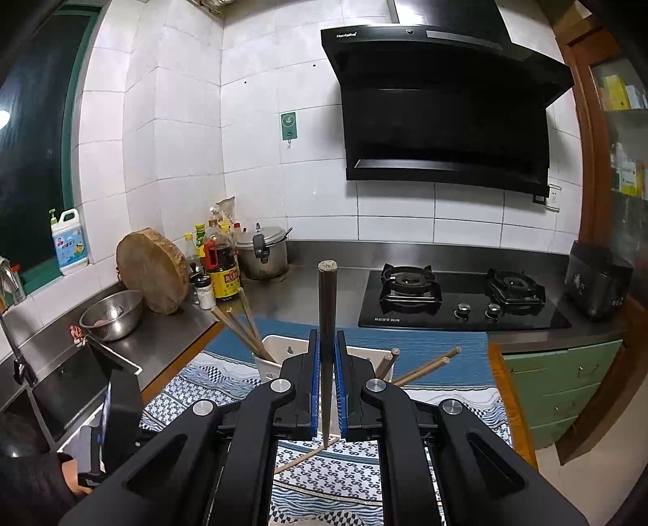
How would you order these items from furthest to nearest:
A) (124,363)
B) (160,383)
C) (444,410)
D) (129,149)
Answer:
(129,149) > (124,363) > (160,383) > (444,410)

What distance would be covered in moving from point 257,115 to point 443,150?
833mm

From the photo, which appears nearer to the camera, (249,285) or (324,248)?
(249,285)

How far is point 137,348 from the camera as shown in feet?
1.903

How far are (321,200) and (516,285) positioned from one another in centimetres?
86.9

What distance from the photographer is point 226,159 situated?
1087mm

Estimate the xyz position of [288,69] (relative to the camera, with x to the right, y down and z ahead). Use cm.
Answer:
(-15.8, -94.1, 84.4)

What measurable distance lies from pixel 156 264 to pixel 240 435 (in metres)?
0.821

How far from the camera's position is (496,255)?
0.901 meters

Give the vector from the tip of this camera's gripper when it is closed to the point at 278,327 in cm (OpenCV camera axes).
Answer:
(-11.8, 10.1, 50.9)

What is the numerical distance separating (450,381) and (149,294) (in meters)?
0.957

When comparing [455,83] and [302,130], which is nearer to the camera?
[455,83]

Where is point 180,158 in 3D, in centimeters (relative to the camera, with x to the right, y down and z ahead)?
(-58.3, -47.8, 81.8)

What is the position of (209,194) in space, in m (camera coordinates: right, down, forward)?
(-0.528, -0.378, 1.035)

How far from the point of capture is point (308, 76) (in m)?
0.843

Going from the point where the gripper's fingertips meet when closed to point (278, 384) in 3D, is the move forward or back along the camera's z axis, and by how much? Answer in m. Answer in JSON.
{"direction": "back", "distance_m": 0.049}

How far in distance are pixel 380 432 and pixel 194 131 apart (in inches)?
47.27

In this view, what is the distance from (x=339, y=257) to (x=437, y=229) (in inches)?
17.72

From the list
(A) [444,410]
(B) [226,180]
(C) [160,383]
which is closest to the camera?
(A) [444,410]

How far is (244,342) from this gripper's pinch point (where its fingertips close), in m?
0.221

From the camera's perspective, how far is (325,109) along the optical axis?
2.930 ft

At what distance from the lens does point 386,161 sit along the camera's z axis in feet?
2.897

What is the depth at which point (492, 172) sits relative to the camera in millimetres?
759

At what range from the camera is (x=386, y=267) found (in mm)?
919

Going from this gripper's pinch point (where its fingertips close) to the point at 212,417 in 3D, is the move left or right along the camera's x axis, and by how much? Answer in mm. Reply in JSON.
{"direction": "left", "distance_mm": 36}

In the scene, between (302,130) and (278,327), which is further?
(302,130)

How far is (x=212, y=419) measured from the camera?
63 mm
